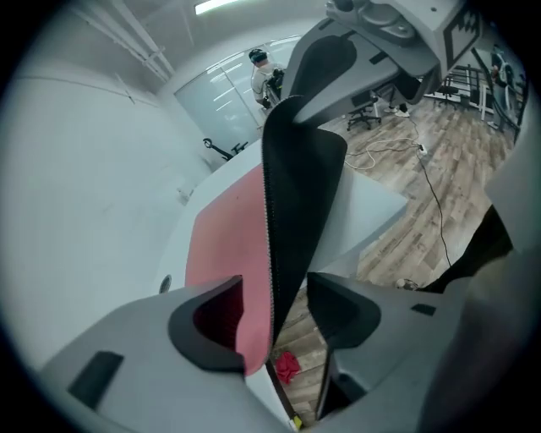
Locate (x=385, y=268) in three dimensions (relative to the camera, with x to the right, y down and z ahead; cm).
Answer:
(67.4, 32.8, 58.1)

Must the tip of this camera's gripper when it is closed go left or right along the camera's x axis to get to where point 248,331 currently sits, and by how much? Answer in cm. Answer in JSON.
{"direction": "left", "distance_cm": 3.5}

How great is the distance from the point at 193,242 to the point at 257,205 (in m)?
0.204

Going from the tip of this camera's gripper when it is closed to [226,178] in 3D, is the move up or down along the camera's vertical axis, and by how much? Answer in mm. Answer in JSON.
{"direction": "up", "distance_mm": 213}

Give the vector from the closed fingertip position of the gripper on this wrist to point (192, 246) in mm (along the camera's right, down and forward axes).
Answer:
(-213, 31, 182)

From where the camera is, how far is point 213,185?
23.19 inches

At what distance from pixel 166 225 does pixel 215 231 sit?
0.623 meters

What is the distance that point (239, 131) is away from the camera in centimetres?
246.1

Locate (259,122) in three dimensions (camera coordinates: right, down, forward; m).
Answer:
(-0.276, -2.049, 2.484)

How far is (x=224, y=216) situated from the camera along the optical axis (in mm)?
297

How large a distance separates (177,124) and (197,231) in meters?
2.860

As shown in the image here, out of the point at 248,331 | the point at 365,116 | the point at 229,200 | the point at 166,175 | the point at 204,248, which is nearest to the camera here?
the point at 248,331

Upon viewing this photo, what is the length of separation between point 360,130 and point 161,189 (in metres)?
2.729

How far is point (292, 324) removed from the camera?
648 mm

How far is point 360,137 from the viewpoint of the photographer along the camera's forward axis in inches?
60.11

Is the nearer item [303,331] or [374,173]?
[303,331]

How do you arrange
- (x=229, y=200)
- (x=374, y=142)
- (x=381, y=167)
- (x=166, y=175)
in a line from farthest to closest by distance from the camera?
(x=374, y=142) > (x=381, y=167) > (x=166, y=175) > (x=229, y=200)

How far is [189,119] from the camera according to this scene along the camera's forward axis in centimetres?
196.7

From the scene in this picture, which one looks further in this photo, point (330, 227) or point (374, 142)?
point (374, 142)

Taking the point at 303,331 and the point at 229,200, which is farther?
the point at 303,331

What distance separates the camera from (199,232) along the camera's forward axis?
31.9 centimetres

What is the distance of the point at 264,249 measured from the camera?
0.175 meters

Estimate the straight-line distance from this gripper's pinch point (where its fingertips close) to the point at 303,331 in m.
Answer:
0.832

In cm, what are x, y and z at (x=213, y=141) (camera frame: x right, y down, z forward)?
(-125.6, -154.5, 237.3)

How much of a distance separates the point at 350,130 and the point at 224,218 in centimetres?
257.7

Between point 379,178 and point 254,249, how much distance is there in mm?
1354

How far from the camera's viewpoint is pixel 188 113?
1902 mm
